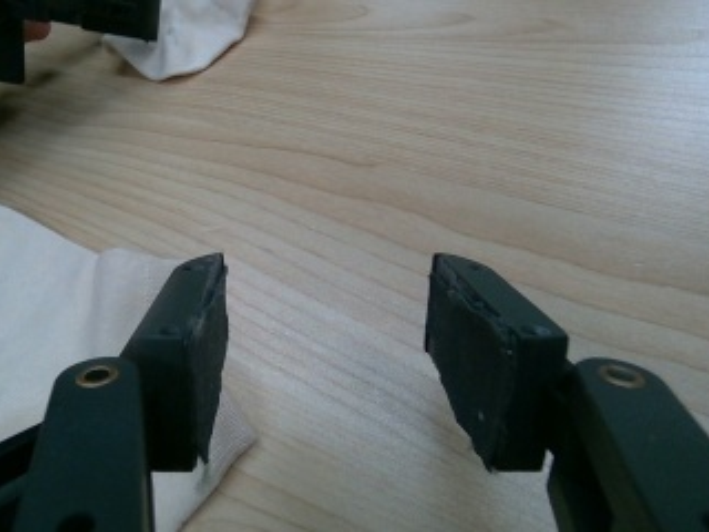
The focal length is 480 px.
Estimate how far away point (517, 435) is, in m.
0.07
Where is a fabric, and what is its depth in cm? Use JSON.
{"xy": [202, 25], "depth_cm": 25.2}
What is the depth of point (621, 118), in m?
0.16
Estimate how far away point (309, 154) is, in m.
0.19
